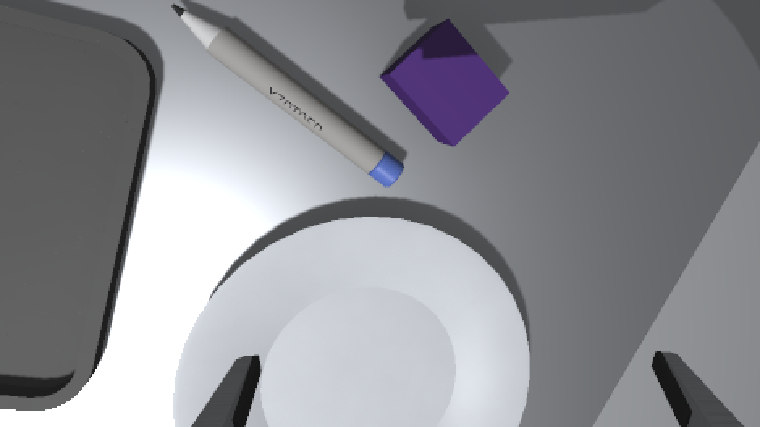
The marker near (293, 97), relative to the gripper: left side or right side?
Left.

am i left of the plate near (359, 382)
No.

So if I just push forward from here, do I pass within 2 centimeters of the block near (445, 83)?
Yes.

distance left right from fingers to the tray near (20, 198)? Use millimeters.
Left: 189 millimeters.

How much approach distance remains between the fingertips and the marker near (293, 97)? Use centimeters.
16.9 centimeters.

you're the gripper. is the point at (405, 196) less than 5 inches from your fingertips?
No.

